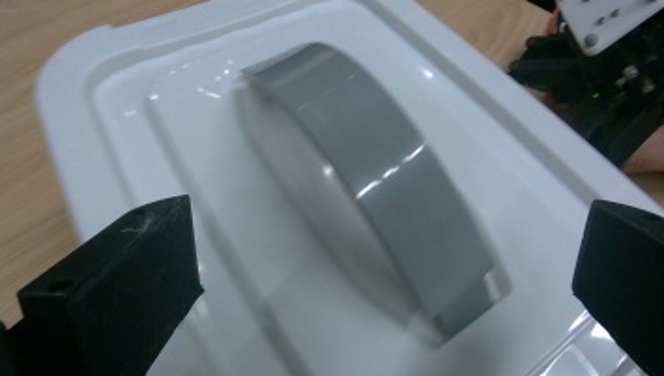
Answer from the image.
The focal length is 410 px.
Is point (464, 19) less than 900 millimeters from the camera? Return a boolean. True
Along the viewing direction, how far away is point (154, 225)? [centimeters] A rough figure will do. 7 centimeters.
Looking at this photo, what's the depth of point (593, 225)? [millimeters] 79 millimeters.
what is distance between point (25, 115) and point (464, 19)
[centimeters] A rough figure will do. 41 centimeters.
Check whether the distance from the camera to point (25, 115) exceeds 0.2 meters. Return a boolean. True
